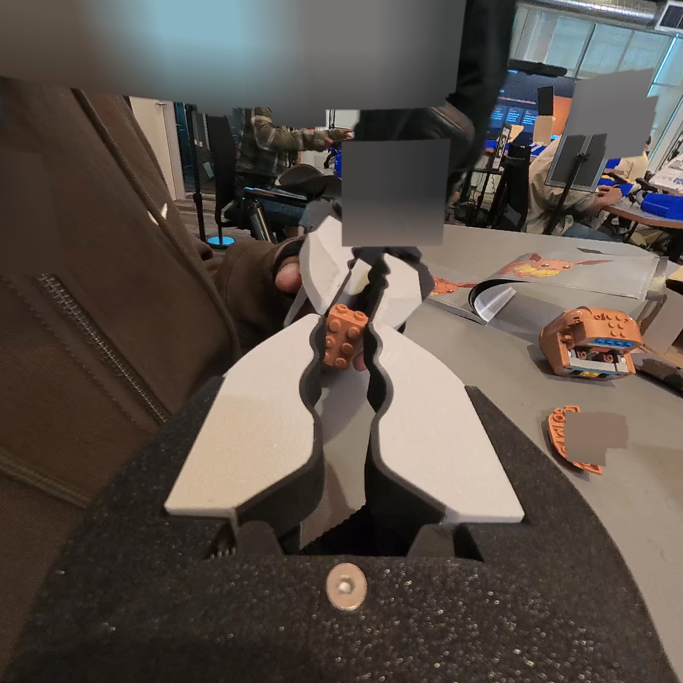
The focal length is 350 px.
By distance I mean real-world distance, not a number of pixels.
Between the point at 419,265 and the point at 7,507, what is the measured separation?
0.229m

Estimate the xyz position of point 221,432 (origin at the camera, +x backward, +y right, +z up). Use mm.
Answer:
(-79, -27, -21)

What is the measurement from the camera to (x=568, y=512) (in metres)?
0.064

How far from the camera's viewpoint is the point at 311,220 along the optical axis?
0.190m

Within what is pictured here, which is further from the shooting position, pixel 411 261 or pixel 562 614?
pixel 411 261

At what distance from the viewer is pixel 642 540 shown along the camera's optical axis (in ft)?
0.627

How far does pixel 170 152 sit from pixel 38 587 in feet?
14.366

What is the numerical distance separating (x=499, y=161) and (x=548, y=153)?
614mm

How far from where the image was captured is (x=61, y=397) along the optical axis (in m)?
0.128

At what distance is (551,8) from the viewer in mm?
4845

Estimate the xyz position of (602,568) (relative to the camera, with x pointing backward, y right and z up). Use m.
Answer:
(-0.055, 0.043, -0.037)

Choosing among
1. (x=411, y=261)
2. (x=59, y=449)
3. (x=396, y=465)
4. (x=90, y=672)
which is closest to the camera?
(x=90, y=672)

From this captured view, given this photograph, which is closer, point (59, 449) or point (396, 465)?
point (396, 465)

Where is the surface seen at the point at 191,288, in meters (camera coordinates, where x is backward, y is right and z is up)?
(-0.211, -0.091, 0.032)

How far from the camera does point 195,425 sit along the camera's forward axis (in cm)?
8.0

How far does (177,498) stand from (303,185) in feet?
1.849

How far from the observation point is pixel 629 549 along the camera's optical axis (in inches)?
7.33

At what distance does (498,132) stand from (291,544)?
6.184 metres

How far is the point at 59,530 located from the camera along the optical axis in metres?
0.115

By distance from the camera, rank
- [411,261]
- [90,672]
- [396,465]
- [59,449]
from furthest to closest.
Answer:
1. [411,261]
2. [59,449]
3. [396,465]
4. [90,672]

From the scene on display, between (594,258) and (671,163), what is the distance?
299.8 centimetres

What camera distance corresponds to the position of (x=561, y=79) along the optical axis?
15.777 ft

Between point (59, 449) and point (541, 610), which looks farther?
point (59, 449)
